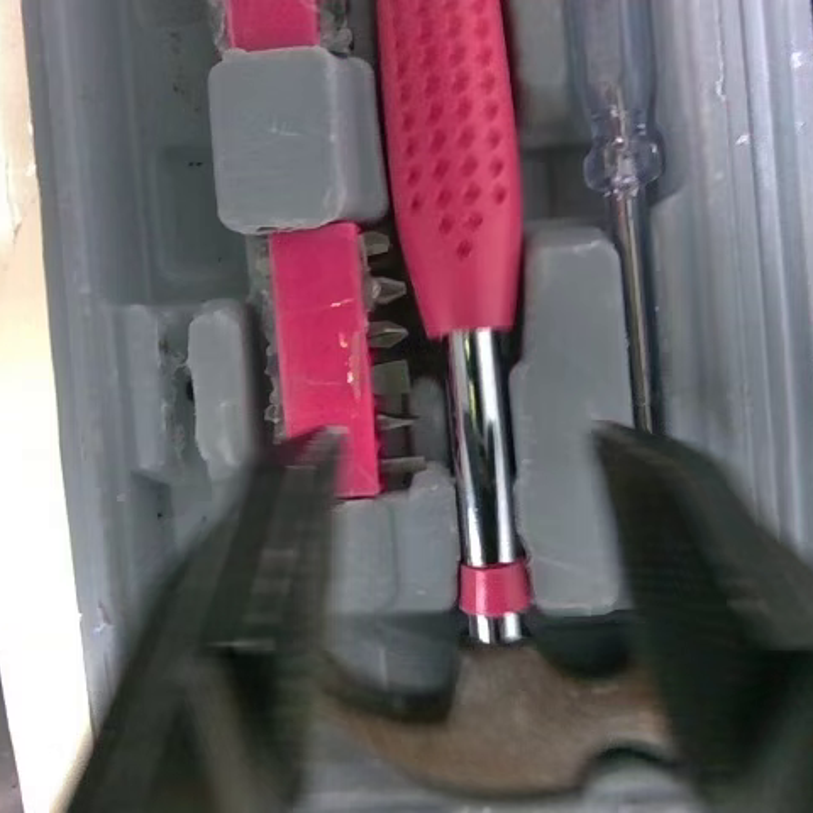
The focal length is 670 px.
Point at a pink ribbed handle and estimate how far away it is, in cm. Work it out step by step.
Location: (453, 139)
Opposite edges: (390, 170), (518, 157)
Size in pixels = sqrt((518 - 390)^2 + (170 - 157)^2) = 129 px
True size: about 2.1 cm
Distance from the camera = focal length * true size / size in pixels = 670 * 2.1 / 129 = 10.9 cm
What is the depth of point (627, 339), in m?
0.111
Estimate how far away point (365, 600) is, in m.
0.118
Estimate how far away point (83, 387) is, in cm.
11.3
